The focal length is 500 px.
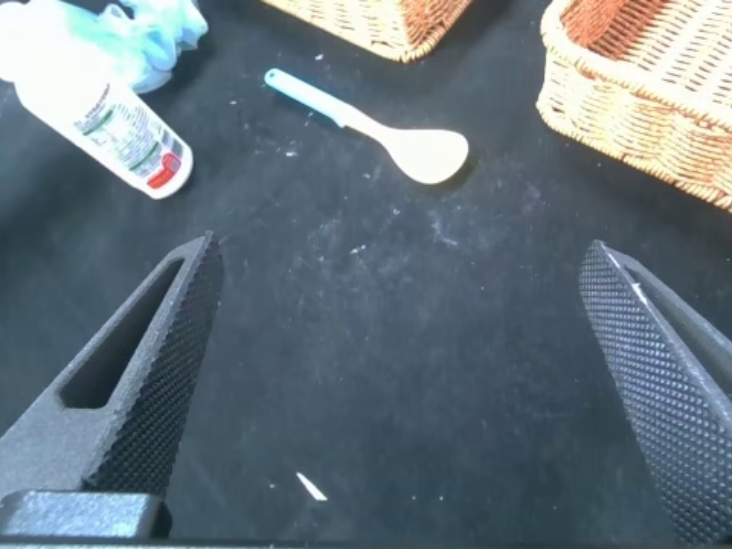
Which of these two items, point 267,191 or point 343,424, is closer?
point 343,424

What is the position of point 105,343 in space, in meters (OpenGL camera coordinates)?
(-0.048, -0.013, -0.090)

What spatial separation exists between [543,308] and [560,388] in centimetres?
4.5

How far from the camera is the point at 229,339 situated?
13.19 inches

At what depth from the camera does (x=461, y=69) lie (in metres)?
0.360

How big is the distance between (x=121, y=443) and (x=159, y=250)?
0.330 m

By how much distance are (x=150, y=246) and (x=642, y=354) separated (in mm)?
363

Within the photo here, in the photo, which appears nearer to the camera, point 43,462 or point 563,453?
point 43,462

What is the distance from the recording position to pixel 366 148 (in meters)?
0.358

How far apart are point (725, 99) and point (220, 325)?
346mm

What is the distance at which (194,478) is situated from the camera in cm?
30.7

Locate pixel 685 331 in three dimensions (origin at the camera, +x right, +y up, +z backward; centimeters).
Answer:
(6.2, -1.1, -9.5)

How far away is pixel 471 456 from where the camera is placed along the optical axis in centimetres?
26.7

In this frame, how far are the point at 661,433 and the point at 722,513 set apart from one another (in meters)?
0.018

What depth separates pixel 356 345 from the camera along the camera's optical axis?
0.308m

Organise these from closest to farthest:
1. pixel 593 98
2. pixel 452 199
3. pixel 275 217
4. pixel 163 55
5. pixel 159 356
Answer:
pixel 159 356 → pixel 593 98 → pixel 452 199 → pixel 275 217 → pixel 163 55

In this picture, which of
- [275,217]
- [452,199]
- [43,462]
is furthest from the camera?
[275,217]

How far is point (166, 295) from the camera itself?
104mm

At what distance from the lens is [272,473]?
0.967 ft

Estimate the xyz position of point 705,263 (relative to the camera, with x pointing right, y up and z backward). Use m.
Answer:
(0.184, 0.006, -0.268)

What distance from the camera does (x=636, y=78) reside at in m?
0.244

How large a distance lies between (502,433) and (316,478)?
109 millimetres

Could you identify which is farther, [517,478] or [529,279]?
[529,279]
